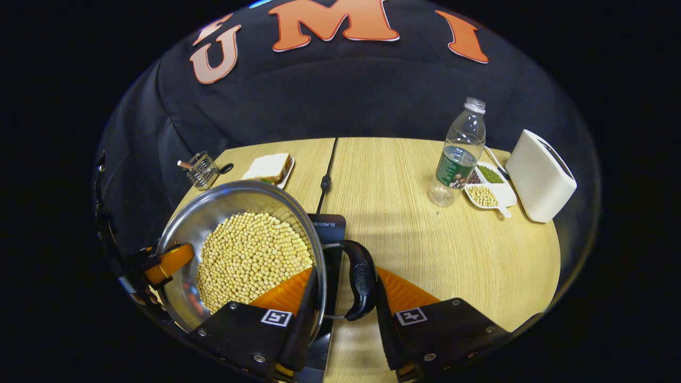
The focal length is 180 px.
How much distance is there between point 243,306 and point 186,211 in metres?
0.211

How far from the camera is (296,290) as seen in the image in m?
0.102

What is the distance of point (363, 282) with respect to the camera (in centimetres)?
11.3

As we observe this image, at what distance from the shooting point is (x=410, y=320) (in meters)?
0.062

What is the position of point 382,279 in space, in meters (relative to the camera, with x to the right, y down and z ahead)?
(0.034, 0.060, 0.117)

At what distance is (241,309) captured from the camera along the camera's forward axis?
0.067 meters

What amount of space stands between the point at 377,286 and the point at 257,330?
8.9cm

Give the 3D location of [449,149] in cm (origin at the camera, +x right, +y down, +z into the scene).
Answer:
(16.4, -9.7, 20.4)

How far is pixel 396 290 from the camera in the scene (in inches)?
3.90

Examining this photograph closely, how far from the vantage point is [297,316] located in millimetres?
75

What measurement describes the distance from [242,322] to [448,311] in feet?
0.340

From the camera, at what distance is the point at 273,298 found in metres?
0.092

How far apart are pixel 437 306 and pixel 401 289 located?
0.113ft

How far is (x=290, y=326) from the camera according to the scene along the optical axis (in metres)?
0.063
